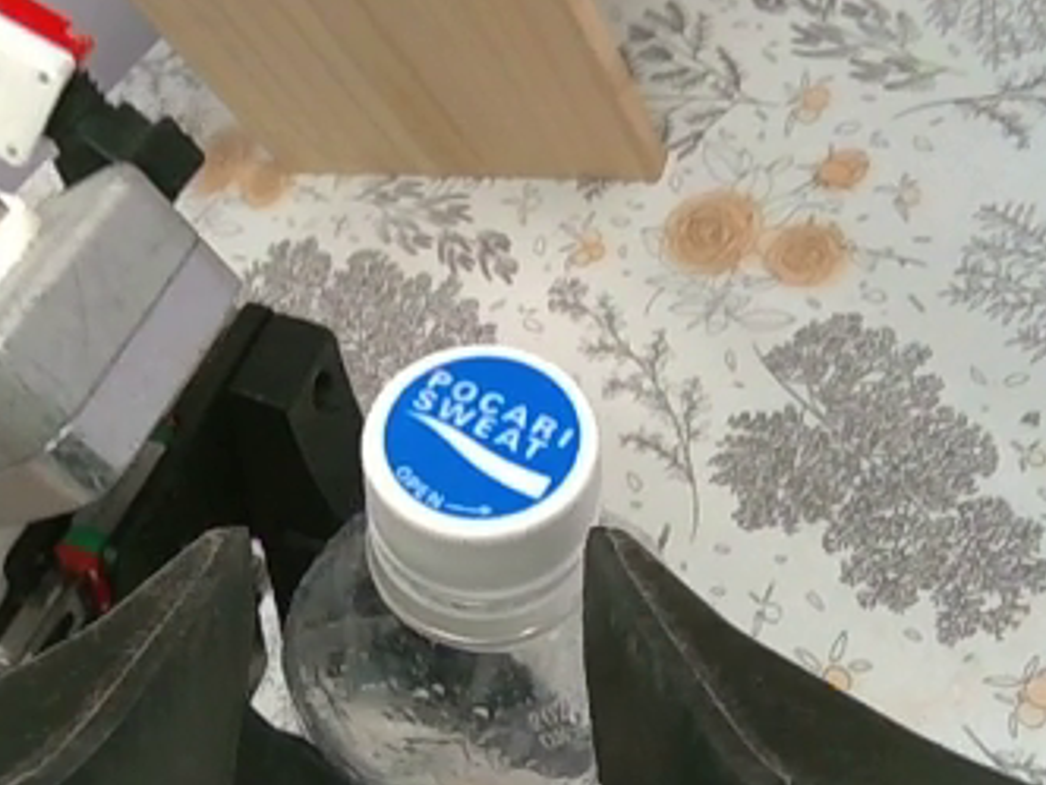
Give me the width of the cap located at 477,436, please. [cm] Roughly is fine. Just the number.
3
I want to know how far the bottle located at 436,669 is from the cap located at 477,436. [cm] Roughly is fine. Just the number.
5
